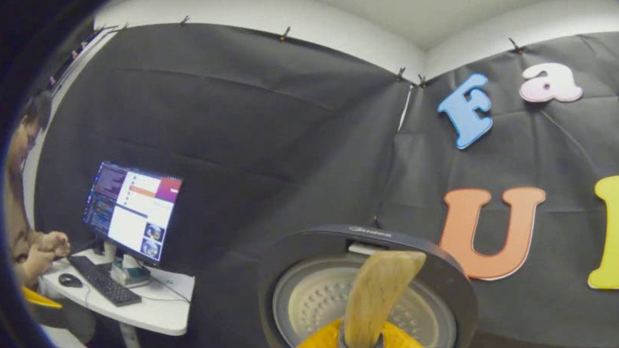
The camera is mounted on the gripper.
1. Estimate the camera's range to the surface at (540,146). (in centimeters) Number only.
47.0
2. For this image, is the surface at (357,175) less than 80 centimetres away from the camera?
no
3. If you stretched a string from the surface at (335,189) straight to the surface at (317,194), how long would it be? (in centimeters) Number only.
7.7
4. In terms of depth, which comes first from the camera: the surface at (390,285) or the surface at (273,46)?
surface at (390,285)
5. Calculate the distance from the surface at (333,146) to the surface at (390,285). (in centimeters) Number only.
96.0
